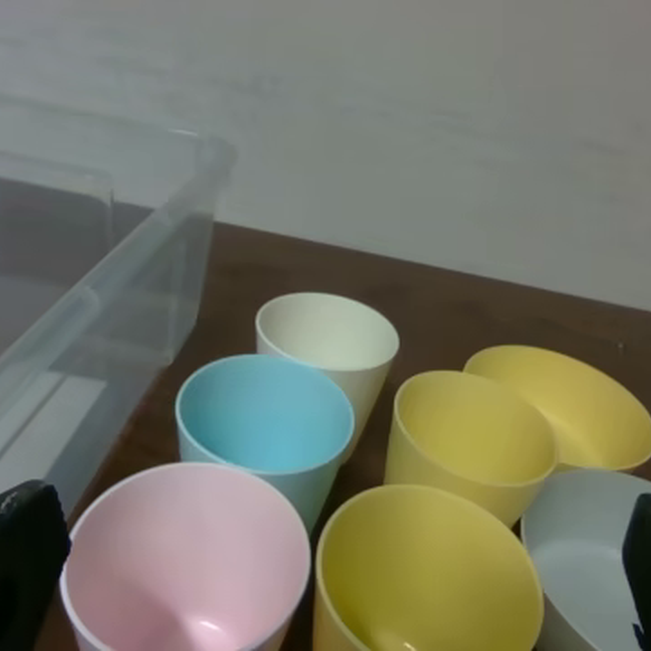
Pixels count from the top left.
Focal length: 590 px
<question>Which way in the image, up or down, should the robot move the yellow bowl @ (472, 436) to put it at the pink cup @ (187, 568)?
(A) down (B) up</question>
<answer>A</answer>
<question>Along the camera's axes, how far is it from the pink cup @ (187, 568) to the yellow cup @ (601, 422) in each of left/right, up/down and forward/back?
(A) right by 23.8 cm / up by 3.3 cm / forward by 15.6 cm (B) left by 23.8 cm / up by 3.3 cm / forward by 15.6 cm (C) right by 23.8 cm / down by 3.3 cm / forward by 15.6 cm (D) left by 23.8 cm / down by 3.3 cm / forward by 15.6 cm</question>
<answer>A</answer>
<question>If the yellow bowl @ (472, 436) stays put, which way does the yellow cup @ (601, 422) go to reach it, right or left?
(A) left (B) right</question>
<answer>A</answer>
